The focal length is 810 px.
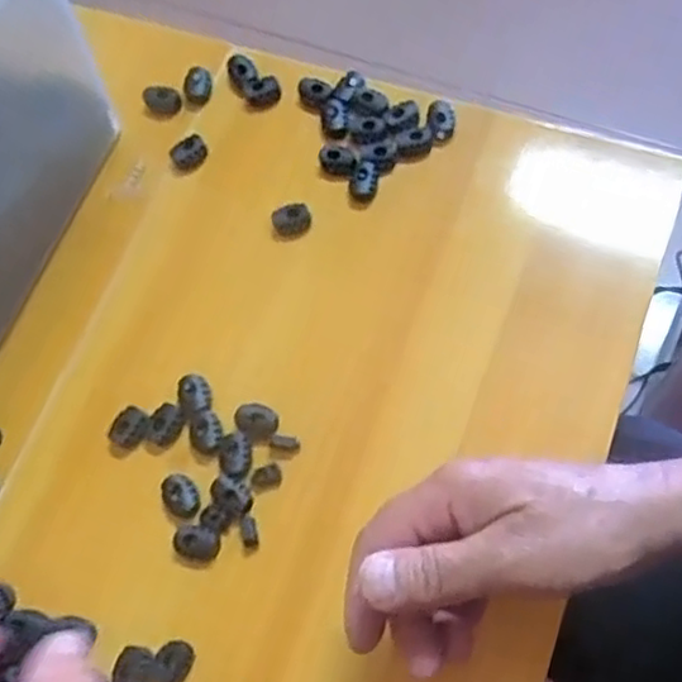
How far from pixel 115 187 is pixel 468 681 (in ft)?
1.129

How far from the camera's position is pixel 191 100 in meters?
0.529

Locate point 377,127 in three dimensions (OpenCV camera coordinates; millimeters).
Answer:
(26, -127, 492)

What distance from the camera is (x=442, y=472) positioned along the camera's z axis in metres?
0.329

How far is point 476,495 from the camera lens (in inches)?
12.31

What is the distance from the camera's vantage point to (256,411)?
0.444 m

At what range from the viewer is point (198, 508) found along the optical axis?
1.423ft

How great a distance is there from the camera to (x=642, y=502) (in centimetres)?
29.4

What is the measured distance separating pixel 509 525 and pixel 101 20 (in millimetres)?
419

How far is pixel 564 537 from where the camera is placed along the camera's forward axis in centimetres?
29.0

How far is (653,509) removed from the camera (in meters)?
0.293

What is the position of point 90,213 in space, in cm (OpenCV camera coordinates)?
(-14.1, -7.4, 51.6)

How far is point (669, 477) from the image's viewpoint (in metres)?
0.302

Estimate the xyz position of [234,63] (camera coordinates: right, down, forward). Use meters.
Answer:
(-0.060, -0.170, 0.527)
